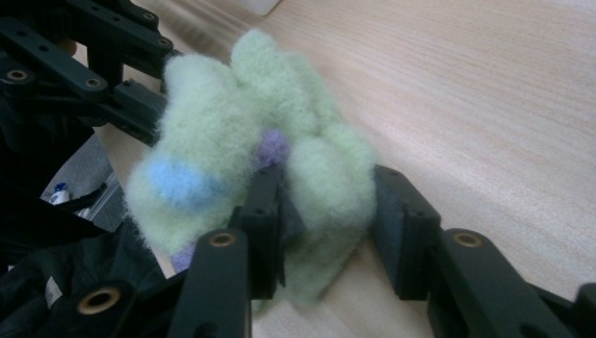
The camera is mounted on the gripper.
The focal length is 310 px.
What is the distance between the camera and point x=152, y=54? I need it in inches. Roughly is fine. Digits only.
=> 6
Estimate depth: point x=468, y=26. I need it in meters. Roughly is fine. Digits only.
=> 0.13
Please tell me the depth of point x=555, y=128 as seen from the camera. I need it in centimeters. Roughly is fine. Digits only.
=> 10
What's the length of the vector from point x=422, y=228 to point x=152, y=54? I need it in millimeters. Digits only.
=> 155
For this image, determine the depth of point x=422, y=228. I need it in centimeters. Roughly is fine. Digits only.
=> 7
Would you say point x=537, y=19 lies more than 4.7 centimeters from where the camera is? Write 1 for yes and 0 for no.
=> 1
